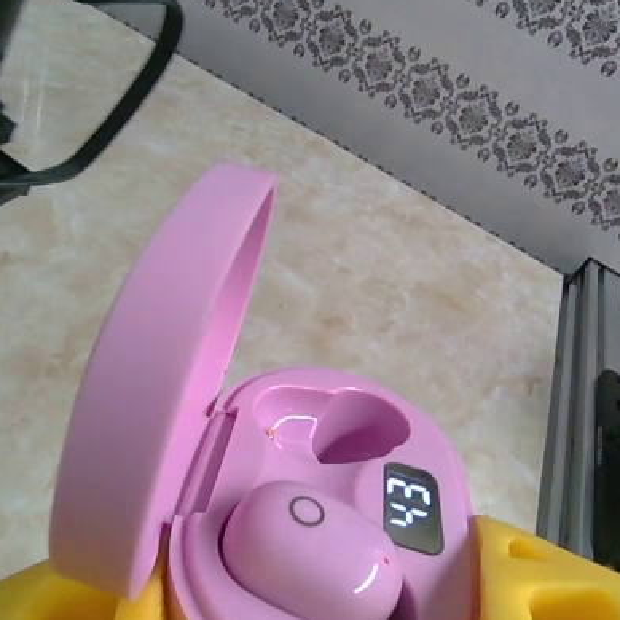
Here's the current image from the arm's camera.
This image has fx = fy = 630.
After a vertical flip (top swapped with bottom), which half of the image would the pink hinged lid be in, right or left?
left

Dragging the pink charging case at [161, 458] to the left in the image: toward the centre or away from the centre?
away from the centre

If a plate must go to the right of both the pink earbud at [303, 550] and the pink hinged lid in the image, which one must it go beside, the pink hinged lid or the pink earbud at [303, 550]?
the pink earbud

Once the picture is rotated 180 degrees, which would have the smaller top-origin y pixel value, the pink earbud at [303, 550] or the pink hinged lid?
the pink earbud

